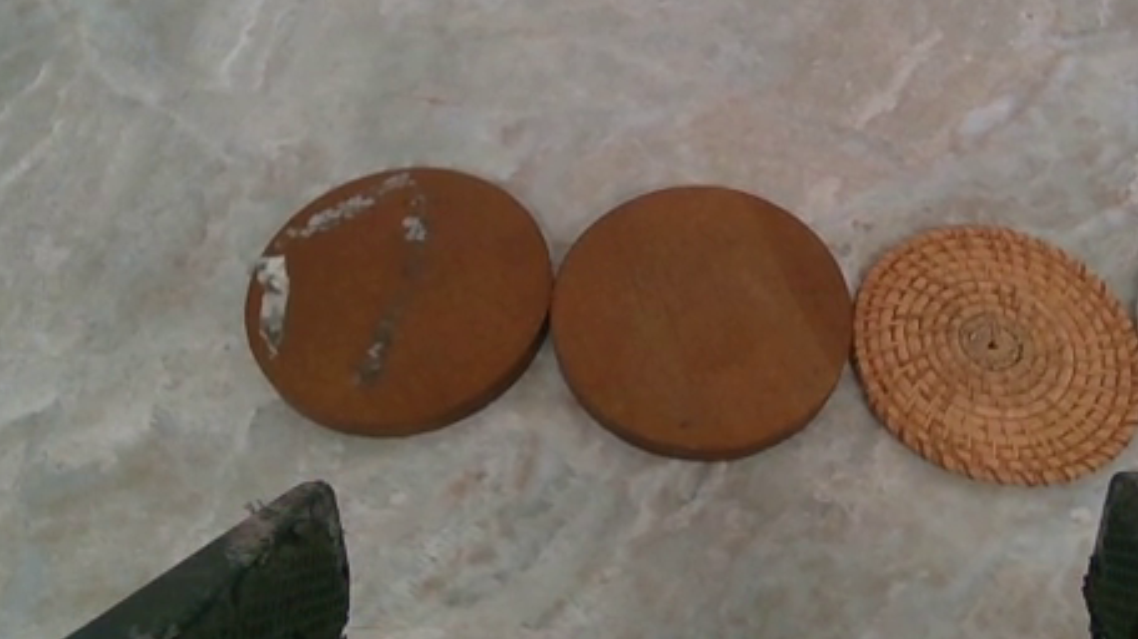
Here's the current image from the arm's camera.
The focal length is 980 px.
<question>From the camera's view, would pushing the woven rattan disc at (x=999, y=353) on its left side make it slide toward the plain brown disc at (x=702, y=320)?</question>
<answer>no</answer>
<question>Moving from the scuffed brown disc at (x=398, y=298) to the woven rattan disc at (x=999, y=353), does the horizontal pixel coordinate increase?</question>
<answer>yes</answer>
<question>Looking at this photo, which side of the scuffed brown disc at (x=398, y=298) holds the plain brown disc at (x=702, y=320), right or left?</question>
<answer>right</answer>
